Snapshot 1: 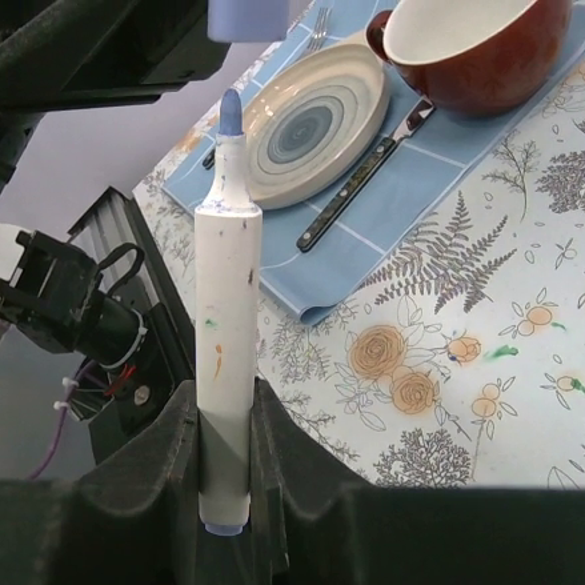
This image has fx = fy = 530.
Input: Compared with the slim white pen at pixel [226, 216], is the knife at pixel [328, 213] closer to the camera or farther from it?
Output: farther
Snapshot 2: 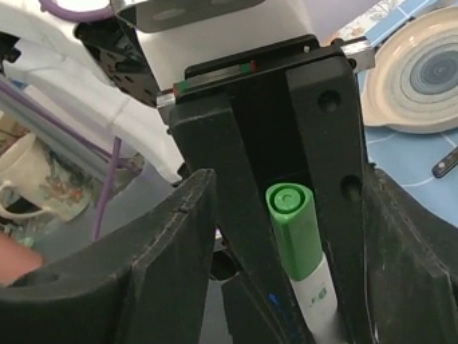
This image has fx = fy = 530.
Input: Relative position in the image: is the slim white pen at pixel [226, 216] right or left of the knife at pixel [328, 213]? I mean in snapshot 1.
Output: left
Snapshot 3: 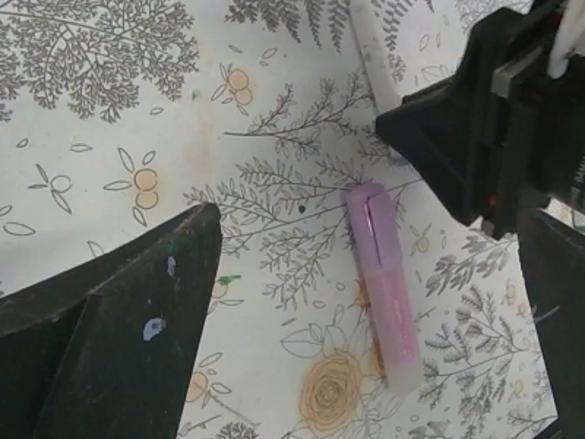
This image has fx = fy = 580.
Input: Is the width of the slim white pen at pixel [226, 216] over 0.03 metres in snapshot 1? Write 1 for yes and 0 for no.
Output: 0
